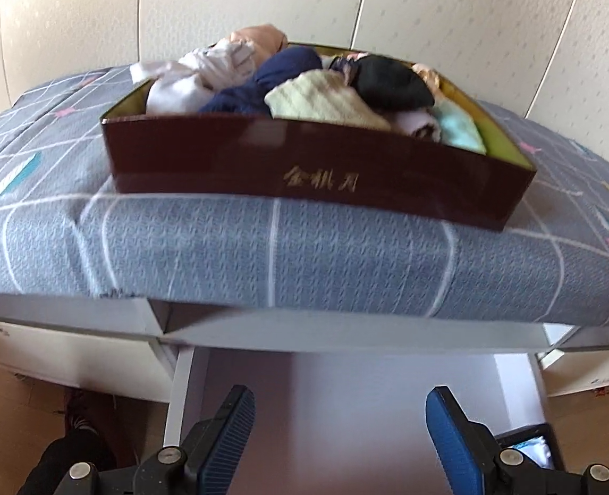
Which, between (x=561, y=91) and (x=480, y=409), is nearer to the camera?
(x=480, y=409)

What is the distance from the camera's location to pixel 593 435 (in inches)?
16.05

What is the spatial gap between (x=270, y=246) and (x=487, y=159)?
12.8 cm

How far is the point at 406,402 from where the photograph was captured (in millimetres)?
348

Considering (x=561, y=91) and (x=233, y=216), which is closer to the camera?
(x=233, y=216)

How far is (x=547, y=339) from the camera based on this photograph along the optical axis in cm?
32.4

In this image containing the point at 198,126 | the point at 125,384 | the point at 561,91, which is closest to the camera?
the point at 198,126

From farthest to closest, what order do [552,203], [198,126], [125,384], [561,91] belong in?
[561,91]
[125,384]
[552,203]
[198,126]

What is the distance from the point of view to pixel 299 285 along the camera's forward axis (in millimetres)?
180

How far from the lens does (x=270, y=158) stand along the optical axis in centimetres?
16.6

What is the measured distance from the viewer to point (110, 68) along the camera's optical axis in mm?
467

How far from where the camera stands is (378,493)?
265 mm

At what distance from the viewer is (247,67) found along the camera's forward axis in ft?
0.74

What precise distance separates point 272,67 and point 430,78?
19.5 centimetres

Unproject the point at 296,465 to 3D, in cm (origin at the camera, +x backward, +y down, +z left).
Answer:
(-28.6, 22.4, 1.4)

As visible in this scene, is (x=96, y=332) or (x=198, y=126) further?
(x=96, y=332)

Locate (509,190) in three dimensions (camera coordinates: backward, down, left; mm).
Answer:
(-168, -39, -121)

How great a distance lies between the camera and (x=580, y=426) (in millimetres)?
429

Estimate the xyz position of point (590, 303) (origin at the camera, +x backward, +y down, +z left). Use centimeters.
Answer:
(-19.0, 3.5, -23.4)

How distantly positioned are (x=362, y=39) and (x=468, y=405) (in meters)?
0.59

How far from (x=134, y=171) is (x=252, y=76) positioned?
0.340ft

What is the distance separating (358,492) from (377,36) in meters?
0.65

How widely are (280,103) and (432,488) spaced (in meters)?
0.39
